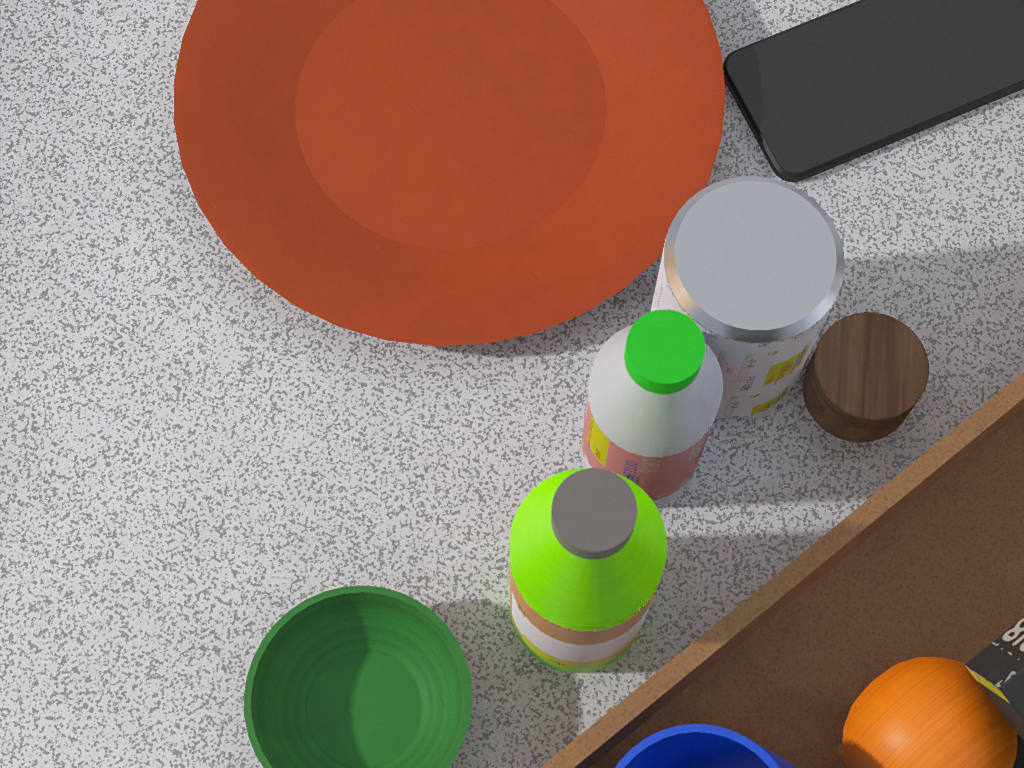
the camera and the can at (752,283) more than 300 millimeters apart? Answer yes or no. yes
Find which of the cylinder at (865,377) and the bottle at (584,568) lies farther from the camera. the cylinder
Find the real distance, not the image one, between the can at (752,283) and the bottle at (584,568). 150 millimeters
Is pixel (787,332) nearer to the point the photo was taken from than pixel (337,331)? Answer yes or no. yes
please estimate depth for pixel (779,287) 689 millimeters
